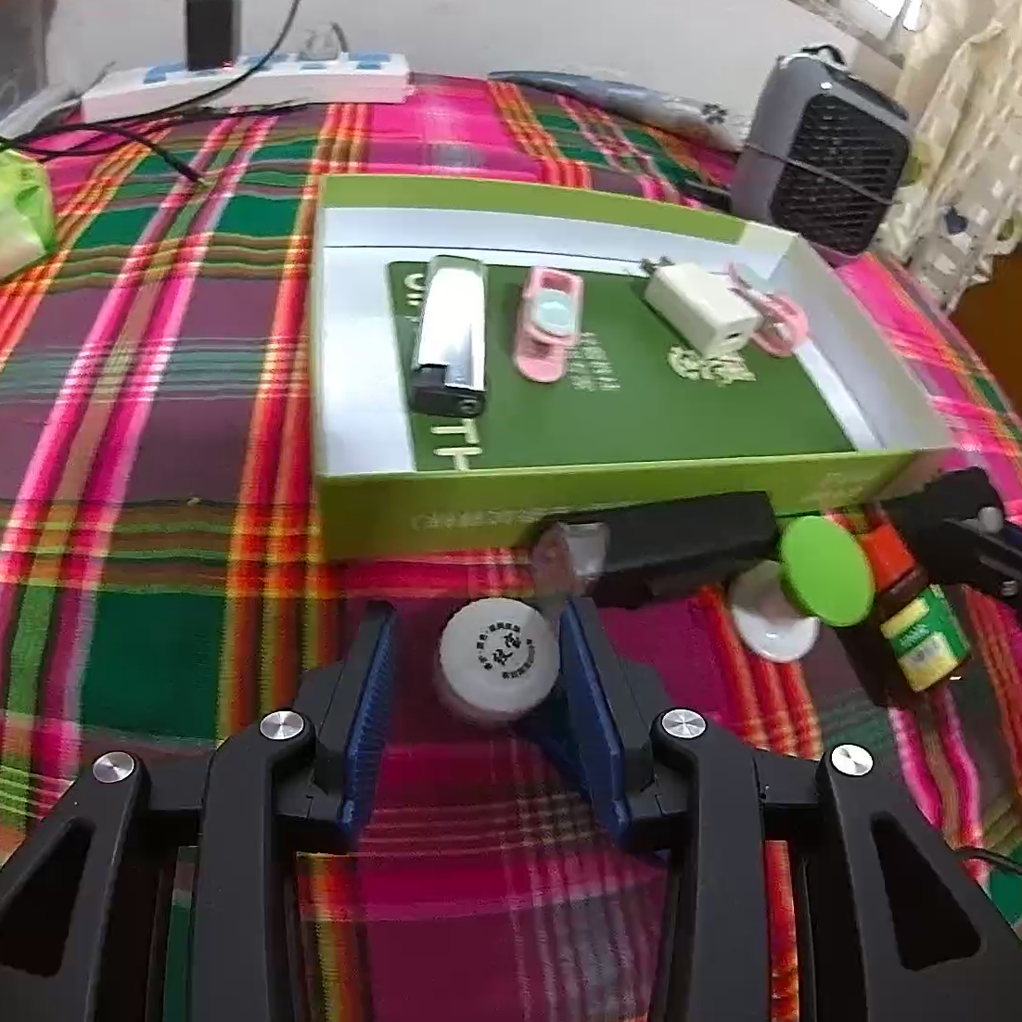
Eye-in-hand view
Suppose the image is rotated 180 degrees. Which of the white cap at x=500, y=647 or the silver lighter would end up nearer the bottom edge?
the silver lighter
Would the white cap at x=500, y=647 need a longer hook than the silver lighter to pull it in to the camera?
no
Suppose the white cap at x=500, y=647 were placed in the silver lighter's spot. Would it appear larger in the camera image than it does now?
no
